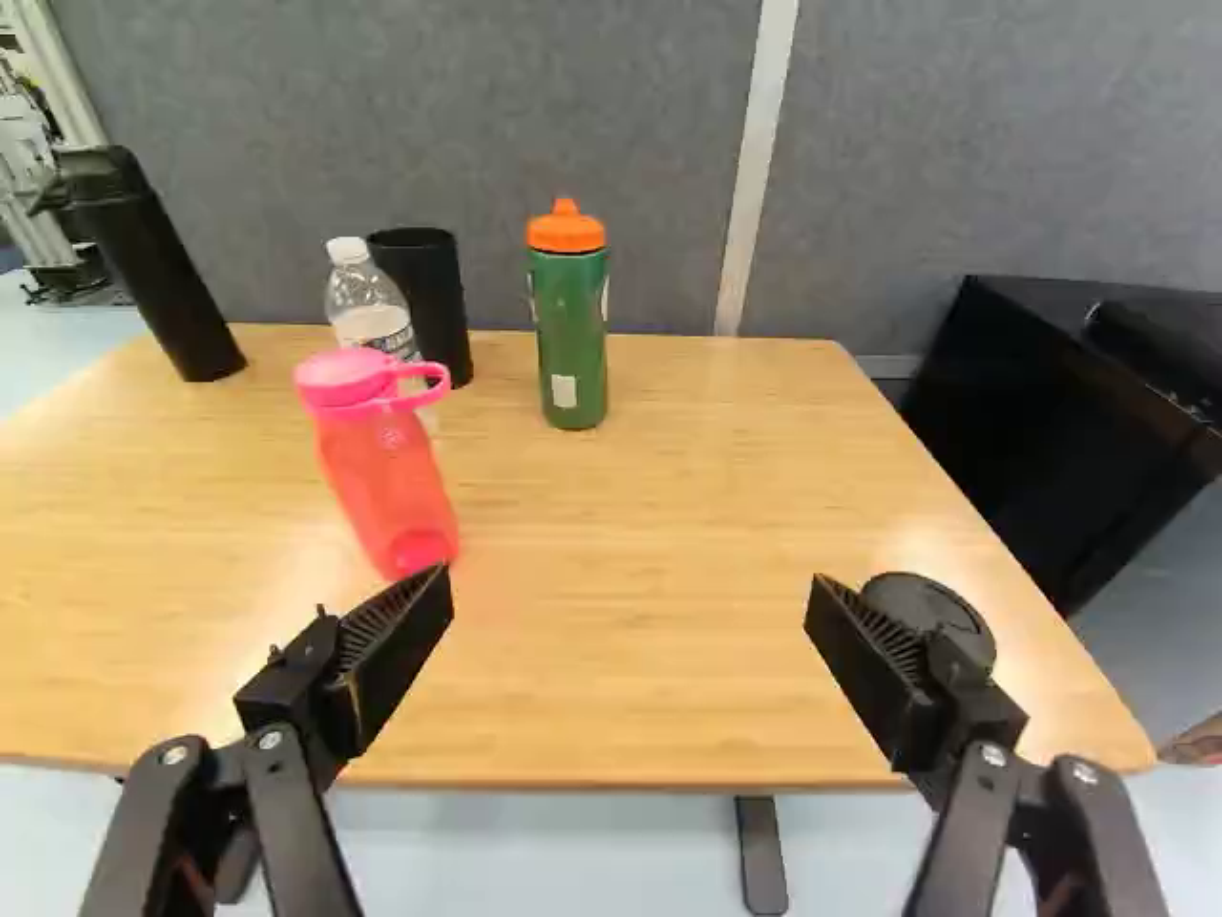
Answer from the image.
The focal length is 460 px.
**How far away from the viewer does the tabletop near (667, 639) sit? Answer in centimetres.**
32

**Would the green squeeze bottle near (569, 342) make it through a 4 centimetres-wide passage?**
No.

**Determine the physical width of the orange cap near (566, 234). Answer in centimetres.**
7

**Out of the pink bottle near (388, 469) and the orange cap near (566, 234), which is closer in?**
pink bottle

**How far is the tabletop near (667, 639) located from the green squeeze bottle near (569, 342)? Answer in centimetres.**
28

